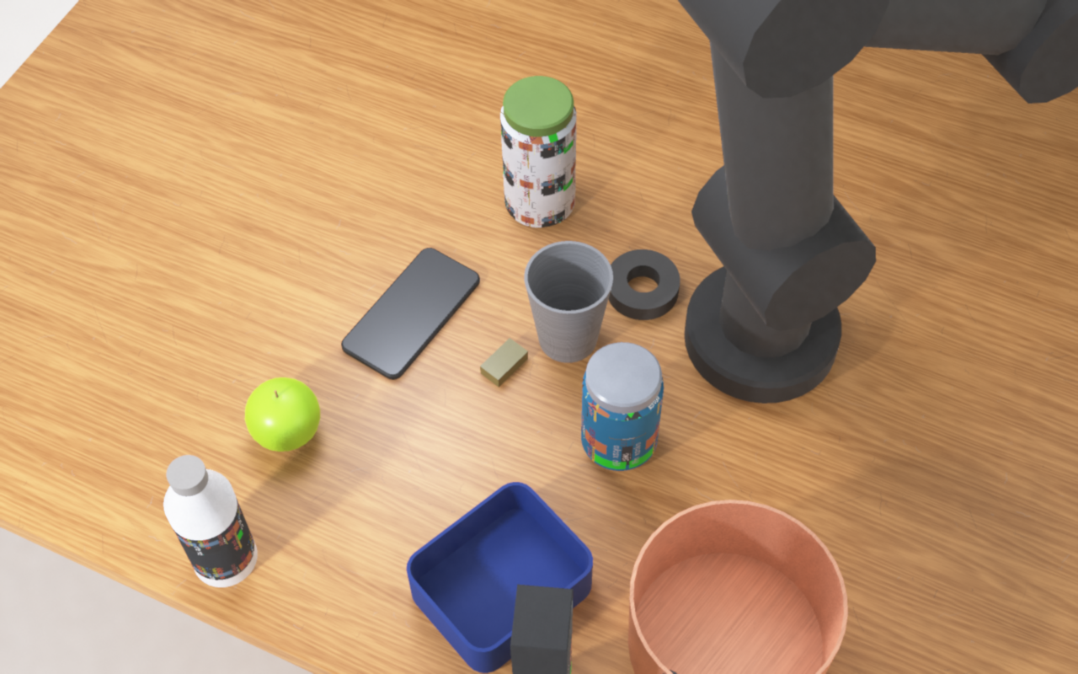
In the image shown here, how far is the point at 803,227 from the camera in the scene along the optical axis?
1155mm

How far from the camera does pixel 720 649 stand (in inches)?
47.46

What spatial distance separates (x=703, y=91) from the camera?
5.078 ft

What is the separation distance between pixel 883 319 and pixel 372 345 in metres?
0.488

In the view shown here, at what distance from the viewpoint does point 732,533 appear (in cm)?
122.2

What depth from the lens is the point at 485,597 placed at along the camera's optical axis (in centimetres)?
123.4

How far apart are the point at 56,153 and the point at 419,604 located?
25.48 inches

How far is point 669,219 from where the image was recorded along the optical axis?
4.773 feet

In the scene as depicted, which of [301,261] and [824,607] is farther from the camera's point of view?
[301,261]

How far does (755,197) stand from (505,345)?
33.1cm

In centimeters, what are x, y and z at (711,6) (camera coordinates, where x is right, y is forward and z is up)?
(11.0, 92.4, 21.1)

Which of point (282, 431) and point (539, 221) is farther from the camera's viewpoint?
point (539, 221)

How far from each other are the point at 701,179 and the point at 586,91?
0.167 meters

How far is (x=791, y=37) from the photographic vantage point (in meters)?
0.914

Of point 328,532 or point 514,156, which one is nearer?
point 328,532

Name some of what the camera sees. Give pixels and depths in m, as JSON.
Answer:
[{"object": "tray", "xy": [490, 569], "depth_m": 1.248}]

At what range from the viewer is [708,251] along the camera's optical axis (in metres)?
1.433

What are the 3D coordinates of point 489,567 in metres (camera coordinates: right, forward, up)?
(-0.042, 1.249, -0.199)
